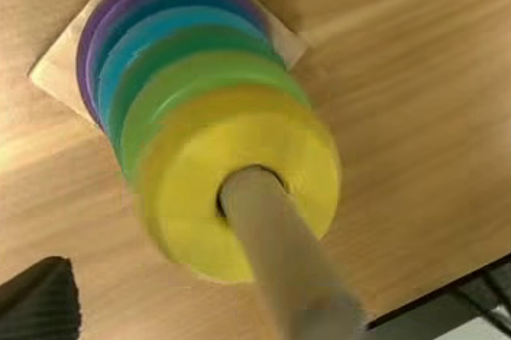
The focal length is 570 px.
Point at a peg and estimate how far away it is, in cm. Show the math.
Position in the image: (291, 277)
Endpoints: (255, 283), (325, 252)
Apparent size = √((325 - 255)² + (283 - 252)²) = 77 px
Physical size ≈ 1.4 cm
Distance from the camera = focal length × physical size / apparent size = 570 × 1.4 / 77 = 10.4 cm
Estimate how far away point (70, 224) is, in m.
0.27
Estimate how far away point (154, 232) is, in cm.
12.8
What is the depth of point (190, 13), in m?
0.18
